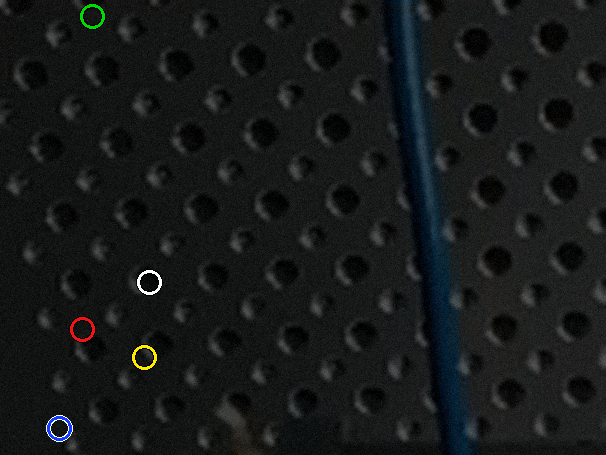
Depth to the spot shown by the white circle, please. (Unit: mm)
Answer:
about 416 mm
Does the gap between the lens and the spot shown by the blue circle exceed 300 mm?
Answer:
yep
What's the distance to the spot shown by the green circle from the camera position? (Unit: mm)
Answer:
about 390 mm
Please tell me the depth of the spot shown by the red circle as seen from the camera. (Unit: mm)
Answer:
about 421 mm
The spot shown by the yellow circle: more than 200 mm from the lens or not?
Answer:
yep
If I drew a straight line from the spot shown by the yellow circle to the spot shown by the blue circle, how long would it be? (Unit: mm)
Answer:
about 37 mm
